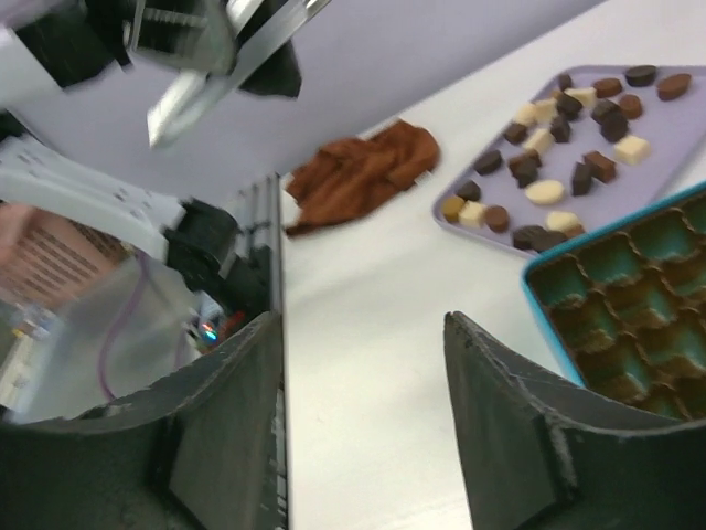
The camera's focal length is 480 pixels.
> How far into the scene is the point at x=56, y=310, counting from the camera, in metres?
0.94 metres.
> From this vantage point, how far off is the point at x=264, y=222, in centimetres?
78 centimetres.
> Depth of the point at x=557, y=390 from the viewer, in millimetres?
83 millimetres.
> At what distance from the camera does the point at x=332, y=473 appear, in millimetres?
419 millimetres.
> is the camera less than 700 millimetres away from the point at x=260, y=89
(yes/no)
Yes.
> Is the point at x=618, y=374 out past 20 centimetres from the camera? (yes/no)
Yes.
